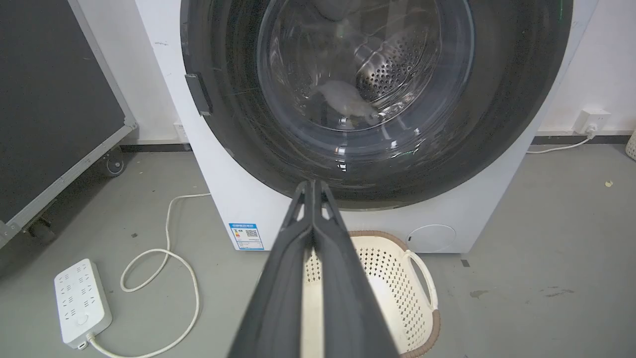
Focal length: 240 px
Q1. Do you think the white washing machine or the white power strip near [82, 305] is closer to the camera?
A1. The white washing machine.

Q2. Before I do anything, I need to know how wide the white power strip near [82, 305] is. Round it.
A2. ~12 cm.

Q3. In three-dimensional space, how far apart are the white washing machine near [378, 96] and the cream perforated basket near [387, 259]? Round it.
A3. ~35 cm.

